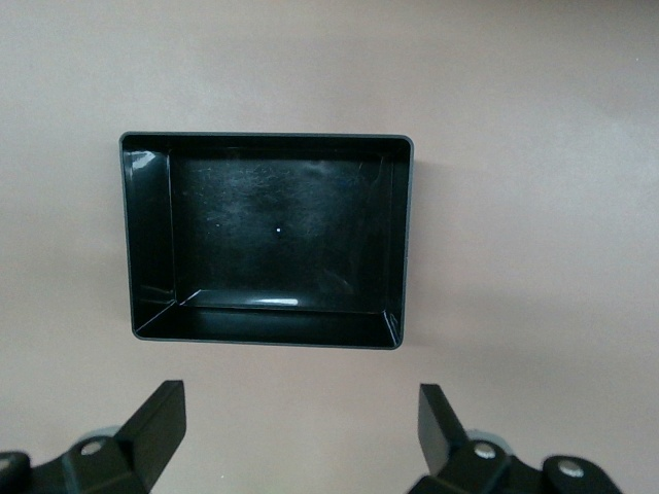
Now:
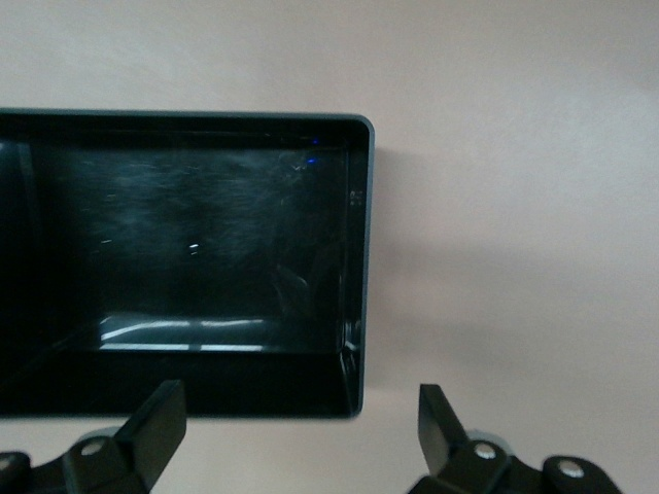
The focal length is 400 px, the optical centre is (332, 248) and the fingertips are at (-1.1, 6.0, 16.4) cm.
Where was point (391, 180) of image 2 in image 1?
[425, 183]
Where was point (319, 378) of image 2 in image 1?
[369, 326]
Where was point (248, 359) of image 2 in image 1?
[314, 314]
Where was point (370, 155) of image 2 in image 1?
[410, 166]
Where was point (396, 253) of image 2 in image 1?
[428, 238]
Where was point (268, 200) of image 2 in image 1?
[334, 197]
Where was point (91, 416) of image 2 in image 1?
[202, 341]
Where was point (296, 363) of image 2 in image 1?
[350, 318]
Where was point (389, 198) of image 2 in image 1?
[423, 196]
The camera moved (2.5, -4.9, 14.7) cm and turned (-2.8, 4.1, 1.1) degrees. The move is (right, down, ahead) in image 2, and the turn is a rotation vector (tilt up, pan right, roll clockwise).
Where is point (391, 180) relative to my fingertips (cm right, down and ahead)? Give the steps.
Same point in image 1: (425, 183)
Lens distortion: small
Corrected for the turn = (425, 183) rotated by (2.8, -4.1, -1.1) degrees = (395, 162)
Disparity in y = 162 - 180 = -18 px
Pixels from centre = 162 - 248 = -86 px
Depth = (focal length · move down - pixels from centre · move ahead) / disparity = (400 · (-4.9) - (-86) · 14.7) / (-18) = (-1960 - (-1264.2)) / (-18) = -695.8 / (-18) = 38.7 cm
Right of the camera = (x - centre x) · depth / focal length = (391 - 332) · 38.7 / 400 = 5.7 cm
Down from the camera = (y - centre y) · depth / focal length = (180 - 248) · 38.7 / 400 = -6.6 cm
Offset = (right, down, depth) - fingertips = (5.7, -6.6, 38.7) - (-1.1, 6.0, 16.4) = (6.8, -12.6, 22.3) cm
Would the fingertips close on that exact spot? no
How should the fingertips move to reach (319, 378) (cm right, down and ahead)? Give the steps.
Same point in image 1: (369, 326)
Lens distortion: small
Corrected for the turn = (369, 326) rotated by (2.8, -4.1, -1.1) degrees = (341, 305)
Disparity in y = 305 - 378 = -73 px
Pixels from centre = 305 - 248 = 57 px
Depth = (focal length · move down - pixels from centre · move ahead) / disparity = (400 · (-4.9) - 57 · 14.7) / (-73) = (-1960 - 837.9) / (-73) = -2797.9 / (-73) = 38.3 cm
Right of the camera = (x - centre x) · depth / focal length = (319 - 332) · 38.3 / 400 = -1.2 cm
Down from the camera = (y - centre y) · depth / focal length = (378 - 248) · 38.3 / 400 = 12.4 cm
Offset = (right, down, depth) - fingertips = (-1.2, 12.4, 38.3) - (-1.1, 6.0, 16.4) = (-0.1, 6.4, 21.9) cm
Would the fingertips close on that exact spot? no
